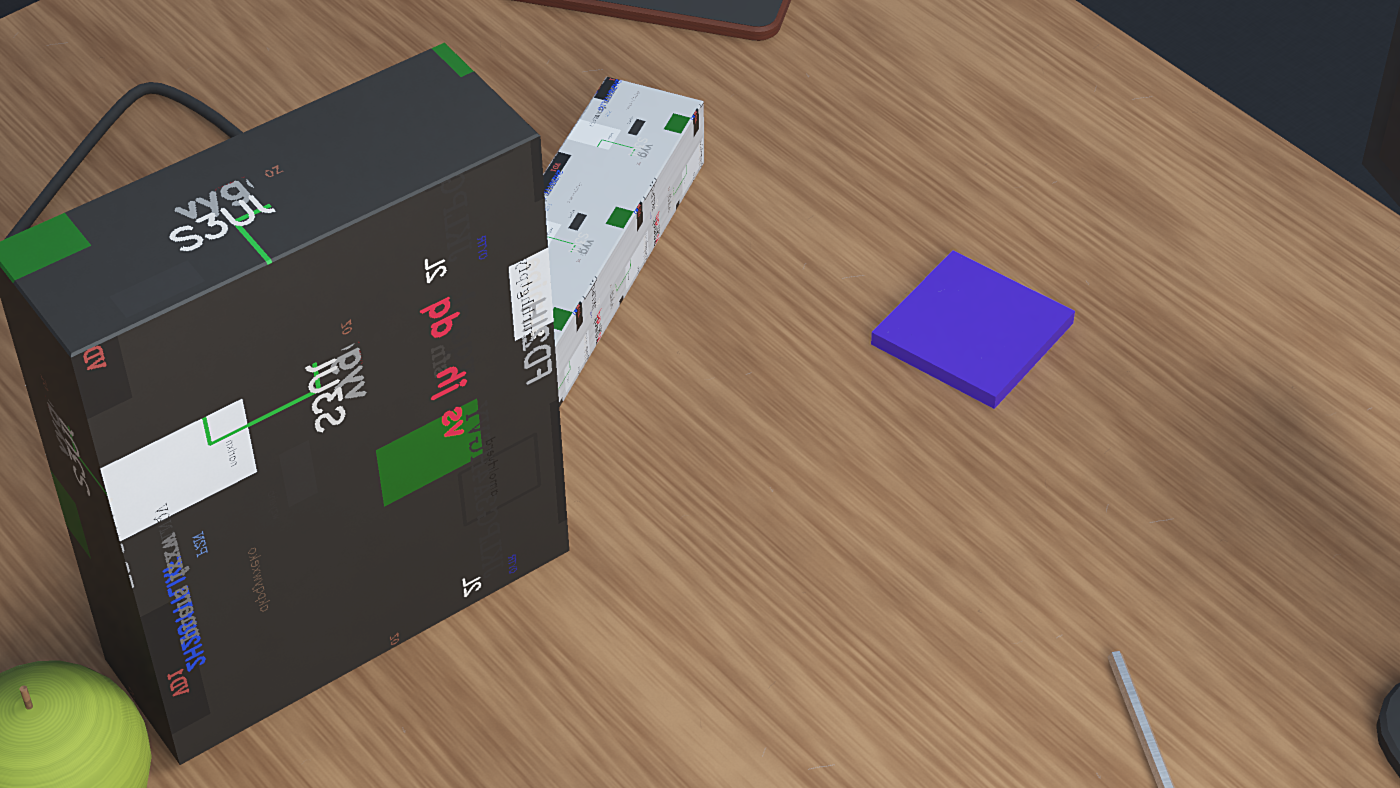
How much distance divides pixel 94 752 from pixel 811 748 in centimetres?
25.2

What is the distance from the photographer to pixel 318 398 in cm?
85.6

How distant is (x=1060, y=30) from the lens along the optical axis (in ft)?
3.97

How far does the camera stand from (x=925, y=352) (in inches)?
41.73

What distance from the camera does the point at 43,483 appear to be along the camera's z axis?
1.02m

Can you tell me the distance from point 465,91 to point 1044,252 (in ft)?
1.11

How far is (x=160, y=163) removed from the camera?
115.2 cm

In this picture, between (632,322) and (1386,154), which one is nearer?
(1386,154)

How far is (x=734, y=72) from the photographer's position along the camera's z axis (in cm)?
119.1

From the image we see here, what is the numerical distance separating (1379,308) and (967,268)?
0.17 m

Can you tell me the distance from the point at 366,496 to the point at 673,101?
291mm

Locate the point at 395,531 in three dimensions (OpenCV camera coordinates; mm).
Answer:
(-108, 49, 925)

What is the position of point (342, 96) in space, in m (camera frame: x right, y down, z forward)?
(-0.118, -0.098, 0.856)

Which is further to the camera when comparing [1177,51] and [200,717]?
[1177,51]

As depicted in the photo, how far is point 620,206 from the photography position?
42.40 inches

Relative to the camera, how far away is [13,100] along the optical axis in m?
1.18

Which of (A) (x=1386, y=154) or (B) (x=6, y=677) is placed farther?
(A) (x=1386, y=154)
